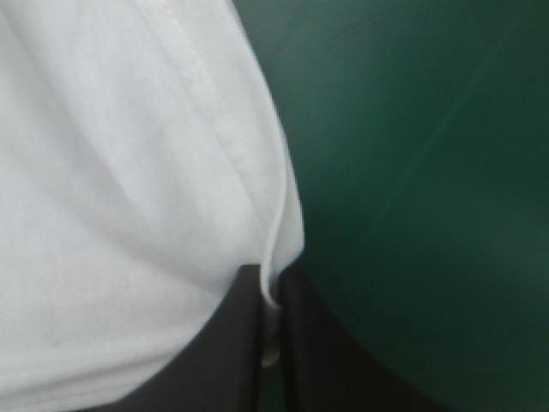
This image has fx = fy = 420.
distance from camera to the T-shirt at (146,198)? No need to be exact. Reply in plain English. Close to 5 in.
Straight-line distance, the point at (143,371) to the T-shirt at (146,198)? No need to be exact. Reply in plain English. It's about 2 in.
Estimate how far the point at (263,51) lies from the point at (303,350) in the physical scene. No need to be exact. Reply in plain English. It comes to 3 in.
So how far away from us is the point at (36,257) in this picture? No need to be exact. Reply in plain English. Approximately 5 in.
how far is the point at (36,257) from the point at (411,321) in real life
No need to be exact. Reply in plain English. Around 5 in.
